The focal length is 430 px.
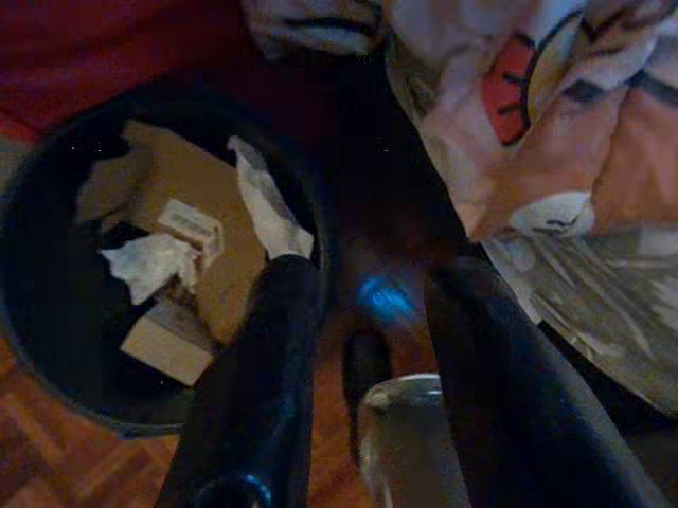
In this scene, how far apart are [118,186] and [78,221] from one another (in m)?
0.05

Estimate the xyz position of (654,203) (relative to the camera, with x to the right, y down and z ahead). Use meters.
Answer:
(0.156, -0.028, 0.211)

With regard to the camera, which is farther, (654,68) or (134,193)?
(134,193)

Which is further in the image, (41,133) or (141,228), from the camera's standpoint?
(141,228)

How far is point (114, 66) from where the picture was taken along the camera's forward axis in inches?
12.30

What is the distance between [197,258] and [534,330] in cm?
37.8

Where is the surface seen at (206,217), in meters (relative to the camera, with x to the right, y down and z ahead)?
(-0.128, -0.039, 0.403)

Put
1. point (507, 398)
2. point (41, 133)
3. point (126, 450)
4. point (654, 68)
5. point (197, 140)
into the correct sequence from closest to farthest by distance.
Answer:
point (507, 398)
point (654, 68)
point (41, 133)
point (197, 140)
point (126, 450)

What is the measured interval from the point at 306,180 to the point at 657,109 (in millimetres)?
233

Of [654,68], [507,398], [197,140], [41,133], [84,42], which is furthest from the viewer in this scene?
[197,140]

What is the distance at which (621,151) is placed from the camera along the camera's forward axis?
0.21m

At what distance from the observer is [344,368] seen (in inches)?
24.85

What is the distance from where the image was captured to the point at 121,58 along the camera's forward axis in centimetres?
30.9

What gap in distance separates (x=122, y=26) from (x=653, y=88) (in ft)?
1.04

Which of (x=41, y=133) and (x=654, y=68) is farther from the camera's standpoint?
(x=41, y=133)

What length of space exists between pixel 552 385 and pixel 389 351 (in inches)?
22.17

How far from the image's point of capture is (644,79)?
200 mm

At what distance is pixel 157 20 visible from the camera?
0.962 ft

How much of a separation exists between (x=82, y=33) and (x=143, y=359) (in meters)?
0.26

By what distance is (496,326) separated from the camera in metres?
0.07

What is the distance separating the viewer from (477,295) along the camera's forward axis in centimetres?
7.8

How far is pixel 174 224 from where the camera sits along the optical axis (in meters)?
0.40

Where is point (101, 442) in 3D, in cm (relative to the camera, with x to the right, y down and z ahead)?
(-34.5, 26.4, 60.9)
